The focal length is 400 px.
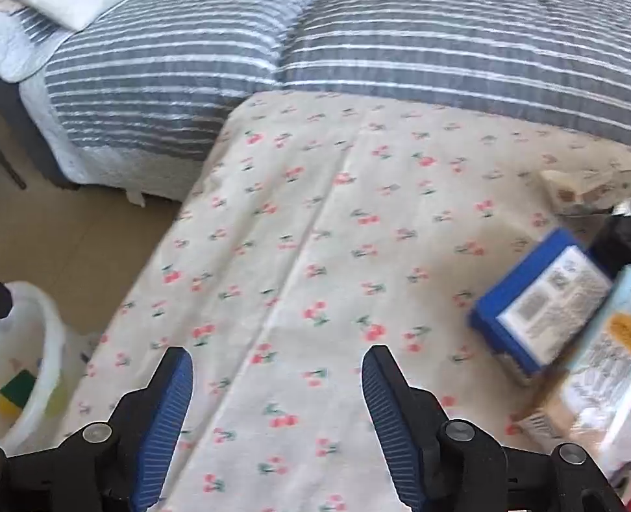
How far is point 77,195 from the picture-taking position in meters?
0.878

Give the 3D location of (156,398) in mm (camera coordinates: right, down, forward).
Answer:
(-37, 34, 84)

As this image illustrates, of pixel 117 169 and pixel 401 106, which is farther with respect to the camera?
pixel 117 169

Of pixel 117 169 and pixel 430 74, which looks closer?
pixel 430 74

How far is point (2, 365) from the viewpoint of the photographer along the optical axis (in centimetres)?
35.1

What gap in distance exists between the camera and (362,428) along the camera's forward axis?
0.207m

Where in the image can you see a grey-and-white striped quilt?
[341, 45]

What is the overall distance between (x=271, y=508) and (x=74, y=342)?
9.39 inches

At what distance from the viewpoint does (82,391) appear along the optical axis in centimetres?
24.3

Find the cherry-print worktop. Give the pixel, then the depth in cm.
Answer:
(315, 213), 29.7 cm

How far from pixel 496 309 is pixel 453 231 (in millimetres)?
78

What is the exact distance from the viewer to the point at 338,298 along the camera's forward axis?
256 millimetres

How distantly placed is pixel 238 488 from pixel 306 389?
0.071 m

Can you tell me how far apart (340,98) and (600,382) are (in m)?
0.326

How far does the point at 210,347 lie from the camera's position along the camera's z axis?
247 millimetres

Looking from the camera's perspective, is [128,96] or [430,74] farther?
[128,96]

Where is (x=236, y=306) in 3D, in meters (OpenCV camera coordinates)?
(-0.052, 0.034, 0.263)

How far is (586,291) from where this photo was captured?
20.8 cm

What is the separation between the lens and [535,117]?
327 mm
